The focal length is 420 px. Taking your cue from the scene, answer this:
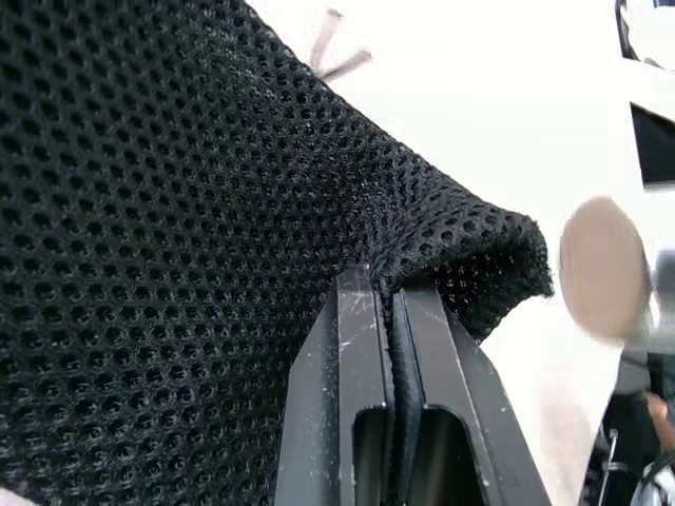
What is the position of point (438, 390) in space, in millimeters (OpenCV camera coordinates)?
(14, 19, 58)

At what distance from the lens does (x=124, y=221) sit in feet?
0.28

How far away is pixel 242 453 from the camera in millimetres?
87

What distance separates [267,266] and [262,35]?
5.9 cm

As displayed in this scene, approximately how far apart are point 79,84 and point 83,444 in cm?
7.0

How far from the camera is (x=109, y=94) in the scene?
87 mm

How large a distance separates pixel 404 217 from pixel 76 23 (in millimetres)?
79

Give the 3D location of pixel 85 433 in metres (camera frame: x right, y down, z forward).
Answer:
(-0.045, 0.032, 0.074)

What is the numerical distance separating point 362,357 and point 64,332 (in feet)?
0.18

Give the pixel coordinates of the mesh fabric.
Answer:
[189, 232]

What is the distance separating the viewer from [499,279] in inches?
3.49

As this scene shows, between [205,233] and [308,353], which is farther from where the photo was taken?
[205,233]

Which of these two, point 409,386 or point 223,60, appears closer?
point 409,386

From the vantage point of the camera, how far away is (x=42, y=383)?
0.237 feet

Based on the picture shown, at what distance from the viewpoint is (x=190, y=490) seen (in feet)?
0.26

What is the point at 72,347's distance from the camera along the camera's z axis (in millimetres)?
75

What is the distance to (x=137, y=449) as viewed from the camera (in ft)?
0.25
